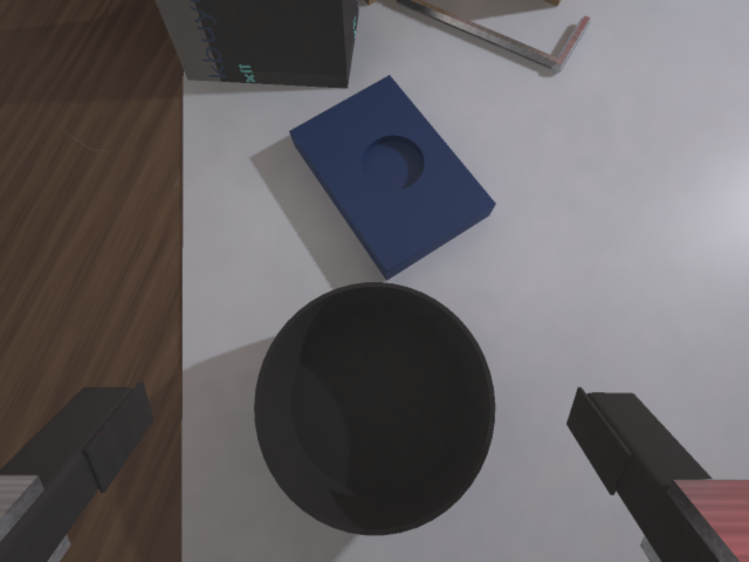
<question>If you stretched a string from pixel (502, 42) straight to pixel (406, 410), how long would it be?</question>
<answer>16.1 cm</answer>
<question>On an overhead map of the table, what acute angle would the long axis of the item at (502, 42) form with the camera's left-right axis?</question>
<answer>32 degrees</answer>
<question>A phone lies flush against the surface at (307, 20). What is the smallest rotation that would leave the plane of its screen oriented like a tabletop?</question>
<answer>72 degrees</answer>
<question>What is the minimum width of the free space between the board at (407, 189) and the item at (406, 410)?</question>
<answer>0.9 cm</answer>
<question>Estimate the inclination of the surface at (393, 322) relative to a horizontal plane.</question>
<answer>0 degrees</answer>
